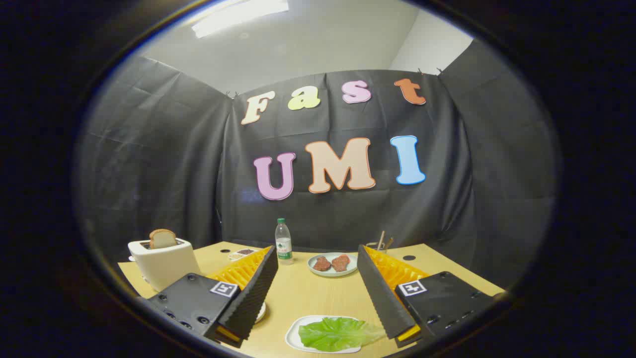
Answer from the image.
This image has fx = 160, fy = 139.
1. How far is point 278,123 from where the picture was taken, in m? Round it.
1.01 metres.
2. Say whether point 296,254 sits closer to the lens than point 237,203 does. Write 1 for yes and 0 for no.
1
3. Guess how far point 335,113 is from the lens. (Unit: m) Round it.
0.94 metres.
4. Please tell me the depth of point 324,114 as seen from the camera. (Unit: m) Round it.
0.95 metres.
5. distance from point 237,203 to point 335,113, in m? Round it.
0.95 metres.
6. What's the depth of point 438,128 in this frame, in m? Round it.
0.78 metres.
